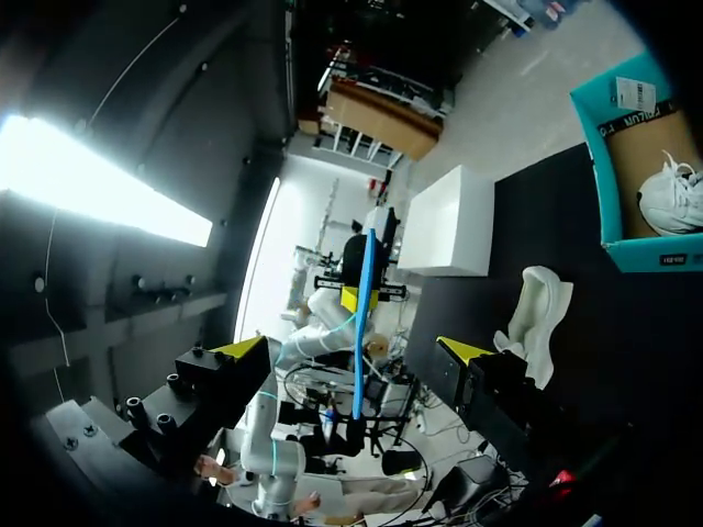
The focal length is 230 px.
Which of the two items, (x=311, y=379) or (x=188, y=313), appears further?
(x=188, y=313)

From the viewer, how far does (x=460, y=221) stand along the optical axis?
22.34 inches

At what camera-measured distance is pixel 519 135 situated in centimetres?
134.7

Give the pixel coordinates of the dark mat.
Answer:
(615, 318)

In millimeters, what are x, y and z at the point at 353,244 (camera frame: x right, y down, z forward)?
(-1, -24, 382)

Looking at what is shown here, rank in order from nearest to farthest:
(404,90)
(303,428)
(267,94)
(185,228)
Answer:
(185,228)
(404,90)
(267,94)
(303,428)

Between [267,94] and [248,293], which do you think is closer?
[267,94]

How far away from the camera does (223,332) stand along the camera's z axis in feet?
15.083

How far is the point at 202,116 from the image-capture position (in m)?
2.324

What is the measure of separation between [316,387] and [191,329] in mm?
3474

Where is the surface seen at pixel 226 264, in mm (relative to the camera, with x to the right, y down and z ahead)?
(-2821, 111, 4650)

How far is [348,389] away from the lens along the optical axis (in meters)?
2.172

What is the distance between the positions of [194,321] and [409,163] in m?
5.394

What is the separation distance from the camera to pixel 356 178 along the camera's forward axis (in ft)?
16.621

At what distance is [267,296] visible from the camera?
4766 mm

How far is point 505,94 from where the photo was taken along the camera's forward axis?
147.9 cm

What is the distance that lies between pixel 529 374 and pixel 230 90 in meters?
4.328

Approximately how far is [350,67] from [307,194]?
2.972 metres
